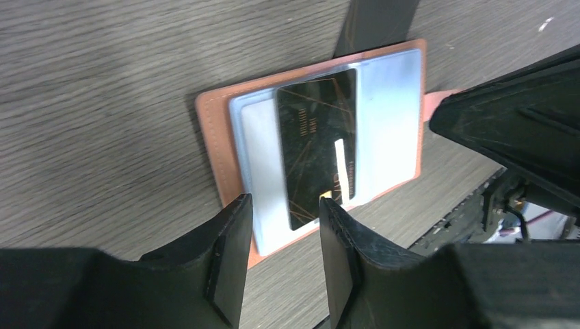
If we keep only the pixel columns to the right of the salmon-tan folding leather-look wallet's center, is the thin credit card seen at column 317, row 102's center kept?
yes

After swapping the positions of the salmon-tan folding leather-look wallet and the thin credit card seen at column 317, row 102 in an editor, which side of the salmon-tan folding leather-look wallet is the thin credit card seen at column 317, row 102 on, left or right?
left

